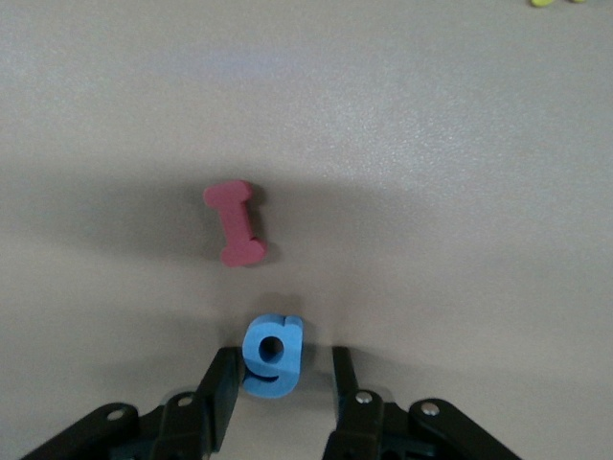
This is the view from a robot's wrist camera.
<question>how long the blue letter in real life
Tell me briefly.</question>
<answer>Probably 3.3cm.</answer>
